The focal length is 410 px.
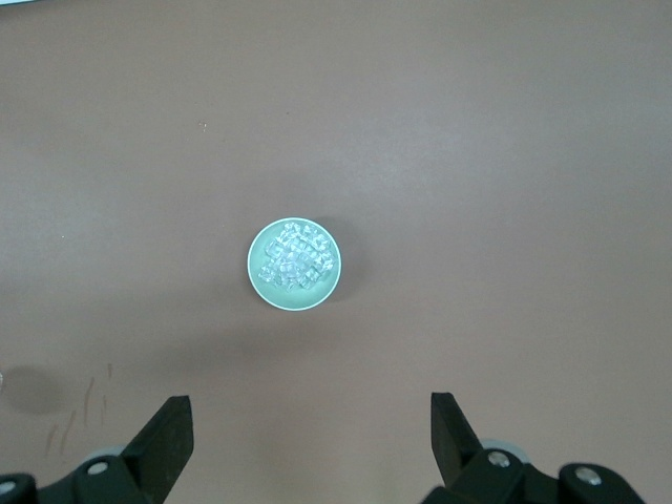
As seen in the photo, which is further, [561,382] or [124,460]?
[561,382]

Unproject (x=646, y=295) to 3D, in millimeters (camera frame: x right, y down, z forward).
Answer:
(491, 67, 641)

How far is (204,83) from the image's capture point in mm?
608

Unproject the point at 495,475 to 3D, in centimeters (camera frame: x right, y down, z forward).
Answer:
(3.8, 5.4, 9.8)

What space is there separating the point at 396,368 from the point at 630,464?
42.9 centimetres

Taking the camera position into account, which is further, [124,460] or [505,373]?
[505,373]

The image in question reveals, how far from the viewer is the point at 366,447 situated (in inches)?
26.33

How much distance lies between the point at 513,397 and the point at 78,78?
2.774 ft

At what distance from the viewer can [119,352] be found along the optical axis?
0.65 m

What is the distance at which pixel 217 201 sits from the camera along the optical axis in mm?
628

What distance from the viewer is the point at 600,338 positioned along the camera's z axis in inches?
25.55

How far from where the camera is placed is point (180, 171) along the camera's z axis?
2.043 feet

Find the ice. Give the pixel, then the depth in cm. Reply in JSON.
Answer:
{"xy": [297, 261], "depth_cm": 61.0}

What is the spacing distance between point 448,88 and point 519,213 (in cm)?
21.9

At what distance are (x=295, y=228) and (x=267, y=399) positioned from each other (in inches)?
11.22

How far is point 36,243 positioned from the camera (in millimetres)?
633

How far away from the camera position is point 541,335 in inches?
25.53

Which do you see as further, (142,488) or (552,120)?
(552,120)
